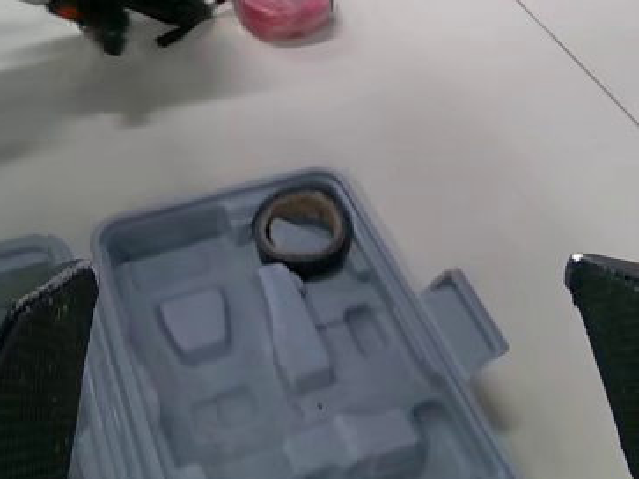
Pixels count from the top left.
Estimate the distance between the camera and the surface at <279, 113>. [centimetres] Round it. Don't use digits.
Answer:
thirty-eight centimetres
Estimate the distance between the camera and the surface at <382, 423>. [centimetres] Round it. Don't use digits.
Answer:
twenty-six centimetres
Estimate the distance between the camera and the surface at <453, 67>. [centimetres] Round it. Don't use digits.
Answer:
forty-two centimetres
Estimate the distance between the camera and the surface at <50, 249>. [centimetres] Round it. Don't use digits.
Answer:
twenty-eight centimetres
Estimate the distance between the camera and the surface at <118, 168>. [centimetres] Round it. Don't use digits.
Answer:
thirty-four centimetres
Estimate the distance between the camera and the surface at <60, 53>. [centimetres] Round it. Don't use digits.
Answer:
thirty-nine centimetres
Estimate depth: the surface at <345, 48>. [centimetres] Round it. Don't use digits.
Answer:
forty-two centimetres
